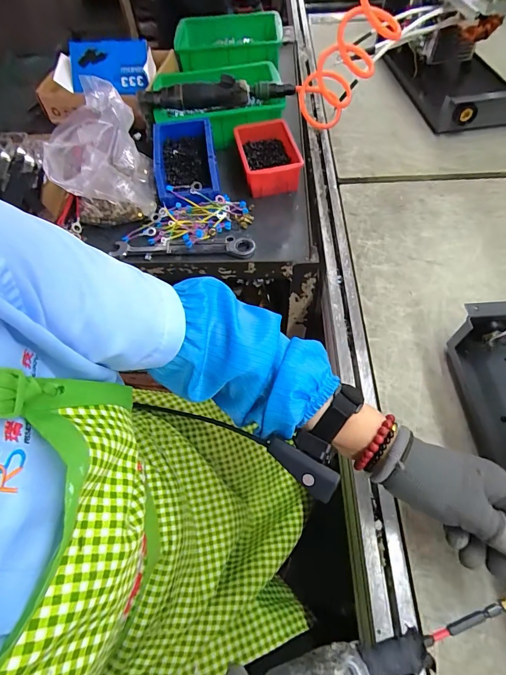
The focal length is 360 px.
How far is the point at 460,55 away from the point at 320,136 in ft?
1.26

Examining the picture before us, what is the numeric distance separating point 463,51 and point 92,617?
1.11 m

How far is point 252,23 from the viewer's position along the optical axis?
0.85 metres

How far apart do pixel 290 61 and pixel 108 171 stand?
0.68 metres

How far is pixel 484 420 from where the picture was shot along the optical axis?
0.43 m

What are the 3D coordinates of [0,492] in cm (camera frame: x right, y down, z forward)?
(-13.7, 8.4, 19.6)

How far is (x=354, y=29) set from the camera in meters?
0.71

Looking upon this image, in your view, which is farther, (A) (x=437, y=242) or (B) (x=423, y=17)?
(B) (x=423, y=17)

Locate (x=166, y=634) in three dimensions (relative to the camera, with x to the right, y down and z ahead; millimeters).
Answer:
(-92, 317, 388)

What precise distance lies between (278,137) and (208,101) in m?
0.14

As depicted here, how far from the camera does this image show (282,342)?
0.35m

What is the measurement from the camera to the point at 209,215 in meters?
0.59

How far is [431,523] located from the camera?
0.38 metres

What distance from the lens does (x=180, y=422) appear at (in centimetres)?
53.3

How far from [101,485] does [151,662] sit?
0.878ft

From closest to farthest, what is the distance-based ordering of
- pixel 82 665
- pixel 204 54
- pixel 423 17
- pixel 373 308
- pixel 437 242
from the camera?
1. pixel 82 665
2. pixel 373 308
3. pixel 437 242
4. pixel 423 17
5. pixel 204 54

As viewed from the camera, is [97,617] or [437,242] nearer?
[97,617]

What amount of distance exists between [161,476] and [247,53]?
862mm

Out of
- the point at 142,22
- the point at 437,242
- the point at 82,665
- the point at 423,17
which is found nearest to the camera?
the point at 82,665

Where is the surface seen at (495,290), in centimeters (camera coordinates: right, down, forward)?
(35.1, -6.8, 52.4)

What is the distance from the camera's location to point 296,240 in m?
0.58

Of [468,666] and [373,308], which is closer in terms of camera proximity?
[468,666]

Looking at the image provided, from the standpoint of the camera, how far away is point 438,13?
0.66 metres
